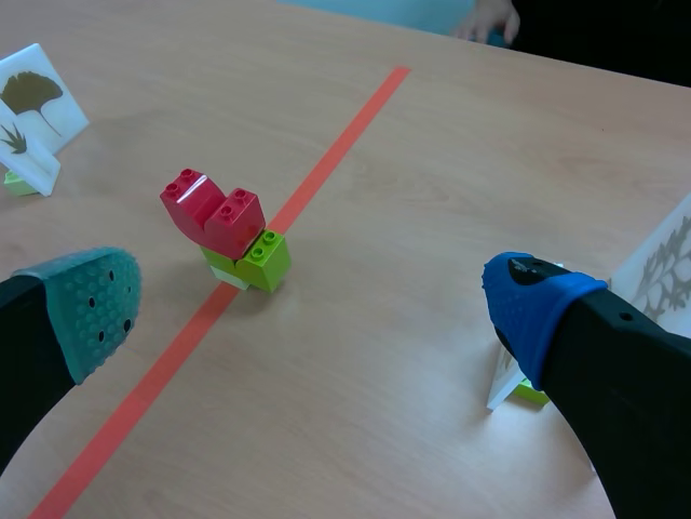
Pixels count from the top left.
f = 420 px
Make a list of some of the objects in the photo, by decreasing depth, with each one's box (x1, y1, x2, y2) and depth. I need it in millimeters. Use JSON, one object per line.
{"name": "white card with leaf", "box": [0, 44, 89, 196], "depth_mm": 443}
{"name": "green toy block", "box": [3, 171, 38, 197], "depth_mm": 425}
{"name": "green toy block", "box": [211, 266, 249, 291], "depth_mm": 360}
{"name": "green toy block", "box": [200, 247, 238, 277], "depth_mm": 339}
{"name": "green toy block", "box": [235, 229, 290, 292], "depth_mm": 313}
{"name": "green toy block", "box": [512, 378, 550, 405], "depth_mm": 298}
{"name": "red toy block", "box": [160, 169, 226, 249], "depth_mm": 291}
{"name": "red toy block", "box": [204, 189, 266, 261], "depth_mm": 288}
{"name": "white card with leaf", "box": [487, 195, 691, 410], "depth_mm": 282}

